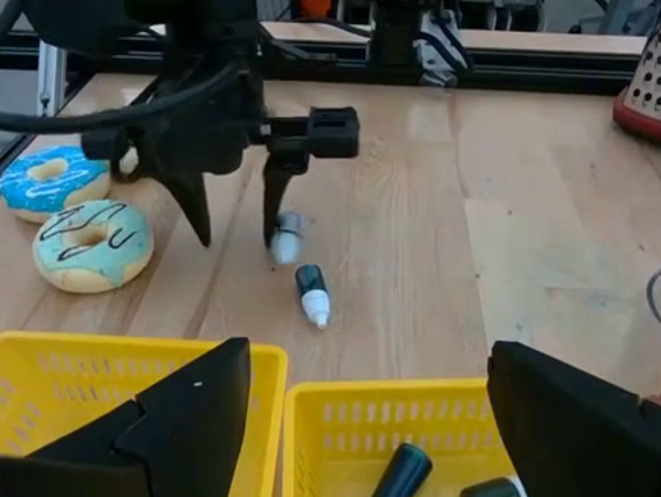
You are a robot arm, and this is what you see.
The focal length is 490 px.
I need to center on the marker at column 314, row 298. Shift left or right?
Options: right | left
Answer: left
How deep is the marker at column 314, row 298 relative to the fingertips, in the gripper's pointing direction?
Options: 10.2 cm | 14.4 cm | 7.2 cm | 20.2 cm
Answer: 20.2 cm
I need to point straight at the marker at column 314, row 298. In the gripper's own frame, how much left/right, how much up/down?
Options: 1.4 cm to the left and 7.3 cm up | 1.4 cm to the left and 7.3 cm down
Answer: 1.4 cm to the left and 7.3 cm down
